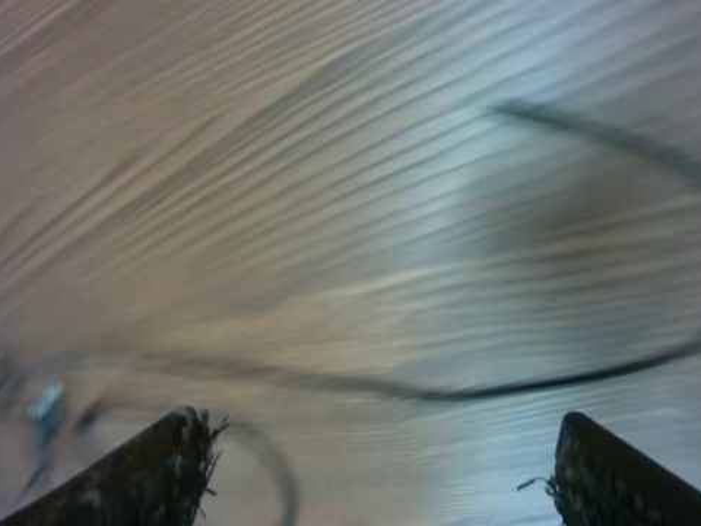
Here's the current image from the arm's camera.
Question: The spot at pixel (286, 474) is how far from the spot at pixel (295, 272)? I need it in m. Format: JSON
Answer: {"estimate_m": 0.151}

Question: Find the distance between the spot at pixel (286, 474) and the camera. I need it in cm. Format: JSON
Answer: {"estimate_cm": 33.8}

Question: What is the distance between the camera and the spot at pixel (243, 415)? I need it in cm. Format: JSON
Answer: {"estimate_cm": 34.0}

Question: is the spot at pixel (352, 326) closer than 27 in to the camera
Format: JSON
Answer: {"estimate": true}

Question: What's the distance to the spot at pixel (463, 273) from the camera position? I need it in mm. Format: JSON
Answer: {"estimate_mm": 252}

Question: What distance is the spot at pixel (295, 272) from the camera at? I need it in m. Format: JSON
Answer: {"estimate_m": 0.292}

